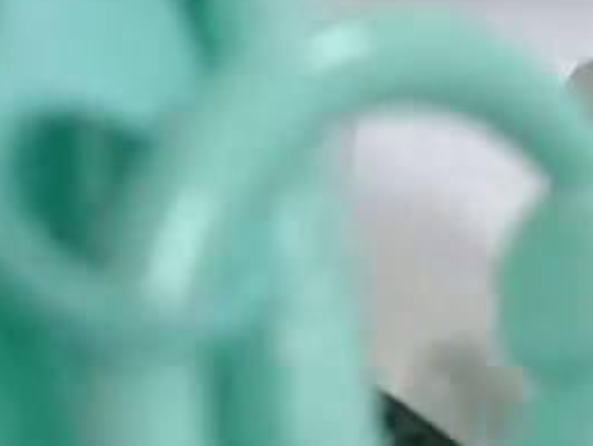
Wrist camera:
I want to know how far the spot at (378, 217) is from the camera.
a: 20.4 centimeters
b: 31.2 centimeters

b

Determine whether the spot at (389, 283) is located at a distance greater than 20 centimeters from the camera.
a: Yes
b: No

a

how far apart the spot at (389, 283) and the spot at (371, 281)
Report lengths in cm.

0.5 centimeters.

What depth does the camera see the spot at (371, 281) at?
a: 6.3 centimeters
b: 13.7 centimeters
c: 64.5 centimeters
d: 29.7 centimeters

d

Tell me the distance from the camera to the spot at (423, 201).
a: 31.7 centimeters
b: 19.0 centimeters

a

